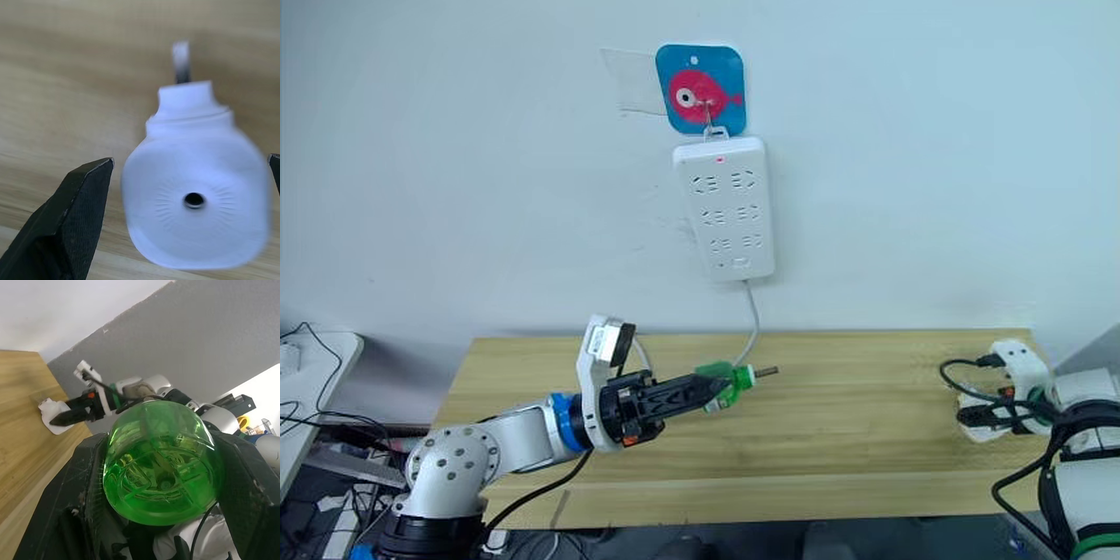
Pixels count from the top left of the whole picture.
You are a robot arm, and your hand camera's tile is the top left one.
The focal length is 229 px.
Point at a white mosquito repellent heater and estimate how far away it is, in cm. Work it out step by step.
Pixel: (196, 203)
Edges: (196, 82), (196, 269)
Apparent size = 269 - 82 = 187 px
Physical size ~ 7.1 cm
Depth = focal length * physical size / apparent size = 229 * 7.1 / 187 = 8.7 cm
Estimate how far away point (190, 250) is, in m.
0.084
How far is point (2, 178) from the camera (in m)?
0.139
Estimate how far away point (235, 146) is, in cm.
8.1
